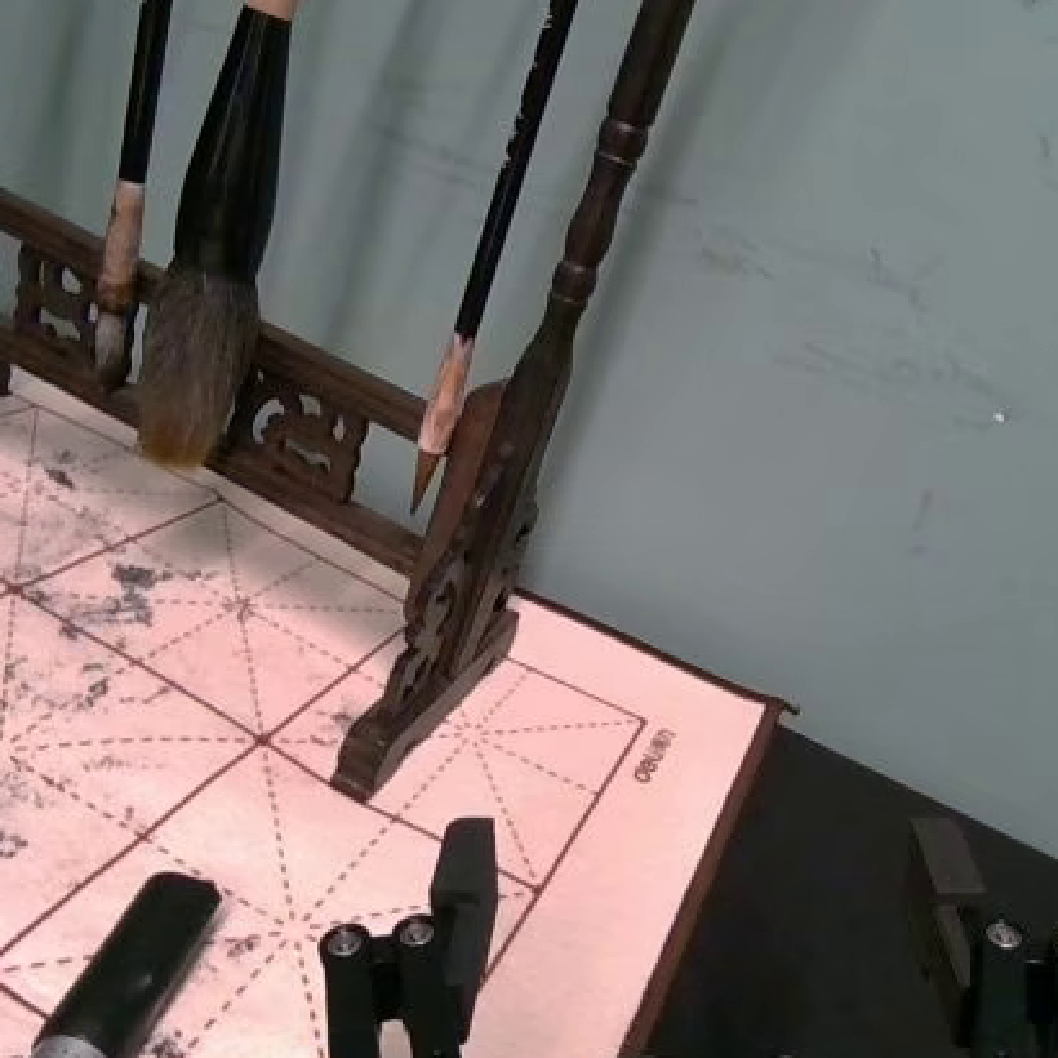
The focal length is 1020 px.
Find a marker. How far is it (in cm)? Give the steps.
Position in the image: (96, 1028)
Endpoints: (63, 996), (140, 1048)
Size in the image = √((140 - 63)² + (1048 - 996)²) = 93 px
Physical size ≈ 2.0 cm
Distance from the camera = focal length × physical size / size in the image = 1020 × 2.0 / 93 = 21.9 cm
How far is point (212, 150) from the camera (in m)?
0.283
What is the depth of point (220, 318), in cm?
30.0
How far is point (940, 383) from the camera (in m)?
0.379
